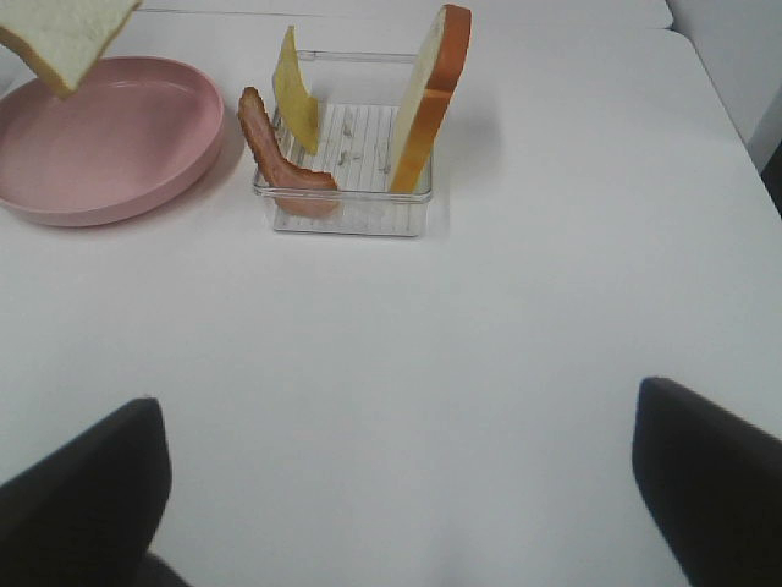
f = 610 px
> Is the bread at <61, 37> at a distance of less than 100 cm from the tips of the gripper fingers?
yes
